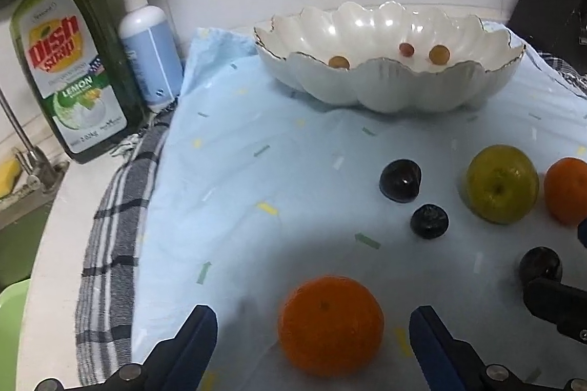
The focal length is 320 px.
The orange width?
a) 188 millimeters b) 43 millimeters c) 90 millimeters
b
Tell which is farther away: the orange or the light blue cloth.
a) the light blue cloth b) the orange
a
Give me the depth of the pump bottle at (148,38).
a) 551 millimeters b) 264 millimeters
b
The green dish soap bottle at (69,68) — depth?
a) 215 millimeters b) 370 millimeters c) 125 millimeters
a
